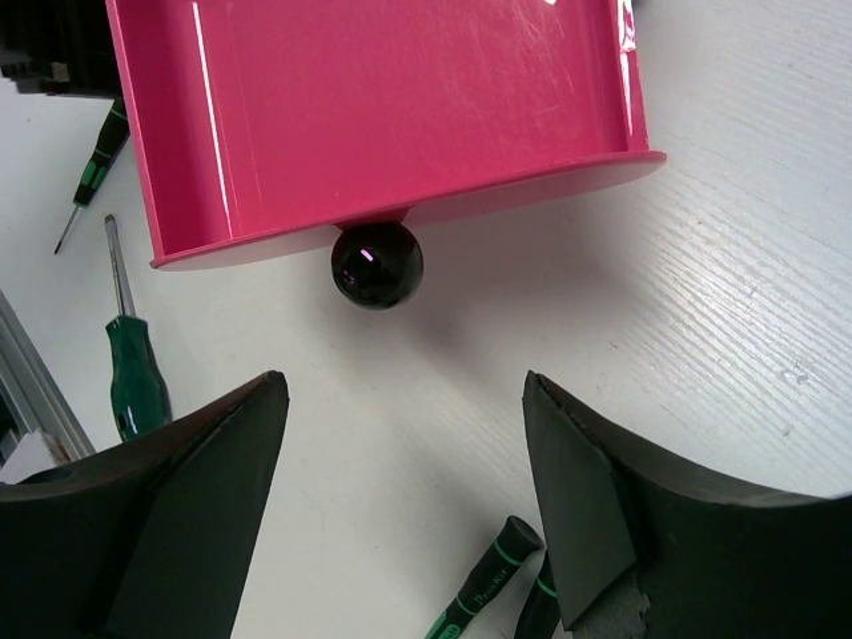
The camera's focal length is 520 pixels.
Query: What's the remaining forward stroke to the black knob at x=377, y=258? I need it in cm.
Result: 3.6 cm ahead.
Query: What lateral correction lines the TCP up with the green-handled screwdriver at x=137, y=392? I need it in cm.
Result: Roughly 18.9 cm to the left for the green-handled screwdriver at x=137, y=392.
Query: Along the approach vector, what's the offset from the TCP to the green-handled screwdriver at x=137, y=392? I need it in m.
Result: Around 0.104 m to go.
